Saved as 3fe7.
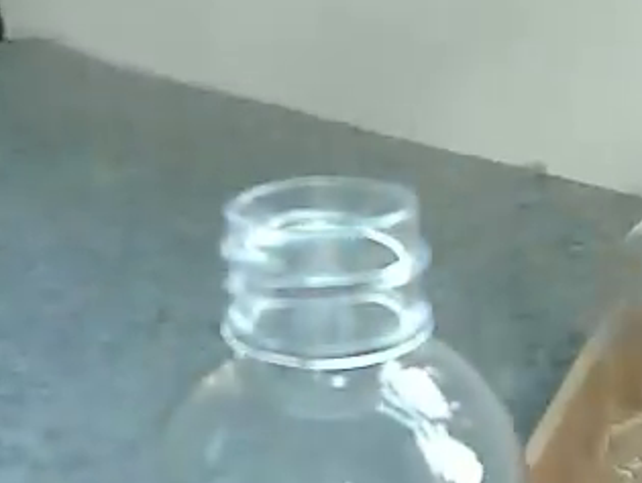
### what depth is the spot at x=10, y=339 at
Close to 40.8 centimeters.

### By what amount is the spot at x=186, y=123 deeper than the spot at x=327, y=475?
Roughly 51.6 centimeters.

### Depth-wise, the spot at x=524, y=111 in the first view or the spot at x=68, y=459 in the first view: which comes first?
The spot at x=68, y=459 in the first view is nearer.

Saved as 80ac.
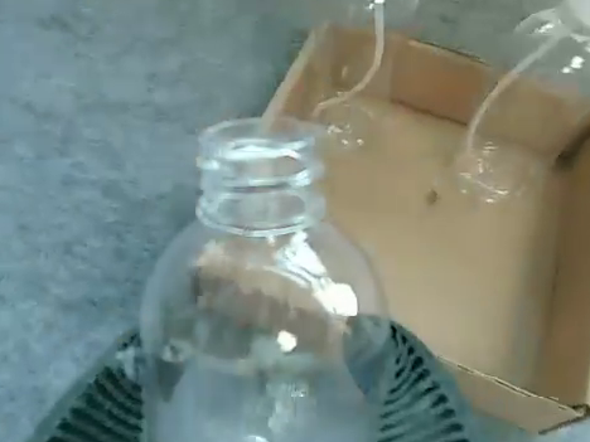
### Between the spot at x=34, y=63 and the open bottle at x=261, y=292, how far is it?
Roughly 28.1 centimeters.

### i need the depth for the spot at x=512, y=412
The depth is 21.7 centimeters.

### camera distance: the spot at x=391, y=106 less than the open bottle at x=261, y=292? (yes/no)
No.

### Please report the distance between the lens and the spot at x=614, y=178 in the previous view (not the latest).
Somewhere near 48.8 centimeters.

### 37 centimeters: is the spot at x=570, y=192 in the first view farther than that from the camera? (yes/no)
Yes.

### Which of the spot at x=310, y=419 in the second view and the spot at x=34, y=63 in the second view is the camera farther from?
I think the spot at x=34, y=63 in the second view.

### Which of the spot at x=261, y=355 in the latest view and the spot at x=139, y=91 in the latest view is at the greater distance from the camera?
Looks like the spot at x=139, y=91 in the latest view.

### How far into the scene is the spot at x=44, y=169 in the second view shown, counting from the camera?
It's about 27.5 centimeters away.

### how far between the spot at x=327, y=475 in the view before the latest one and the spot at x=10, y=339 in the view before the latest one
Close to 35.0 centimeters.

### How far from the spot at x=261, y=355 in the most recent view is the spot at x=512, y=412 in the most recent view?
roughly 16.3 centimeters

